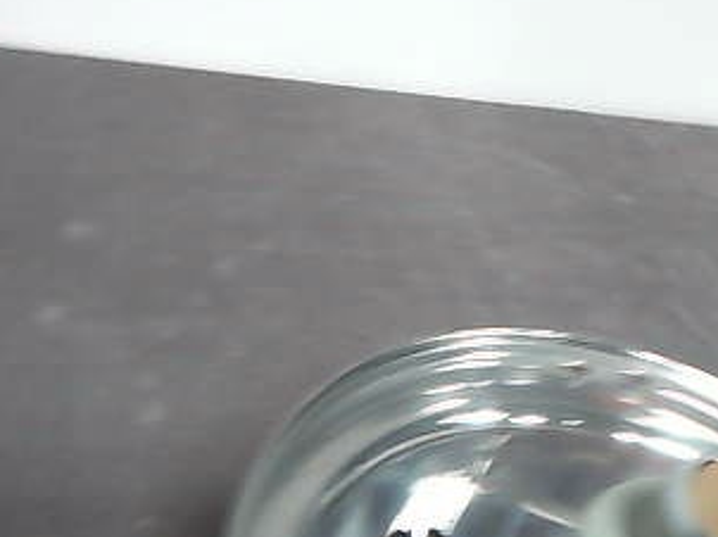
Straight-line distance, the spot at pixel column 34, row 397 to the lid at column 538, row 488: 241 millimeters.
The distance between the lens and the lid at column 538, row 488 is 376 millimeters.
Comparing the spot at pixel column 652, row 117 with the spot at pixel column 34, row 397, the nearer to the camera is the spot at pixel column 34, row 397.
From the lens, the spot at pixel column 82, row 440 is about 479 millimeters away.
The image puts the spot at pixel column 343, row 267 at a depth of 633 millimeters.
